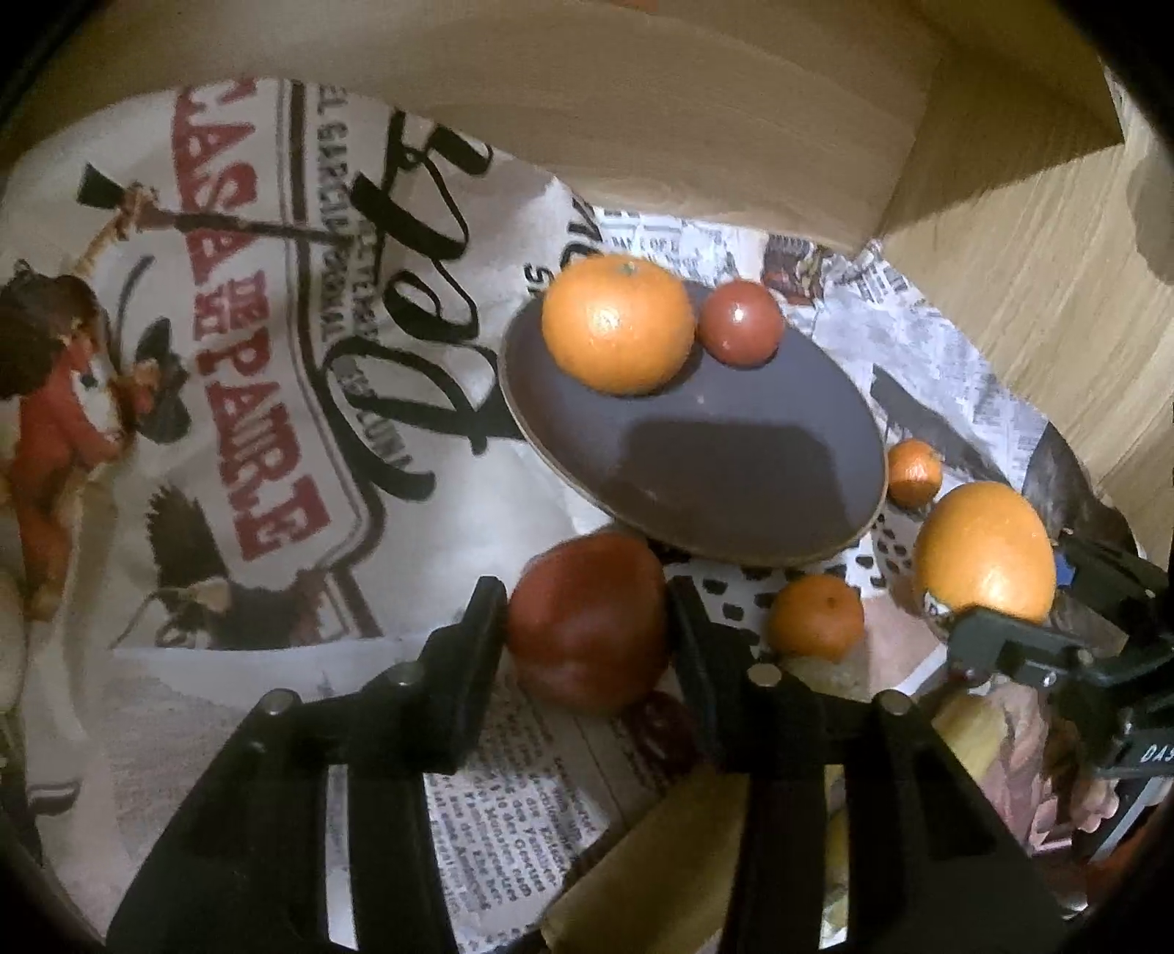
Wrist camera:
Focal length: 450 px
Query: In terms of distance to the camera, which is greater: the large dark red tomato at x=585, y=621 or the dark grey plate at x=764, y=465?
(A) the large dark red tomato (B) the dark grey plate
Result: (B) the dark grey plate
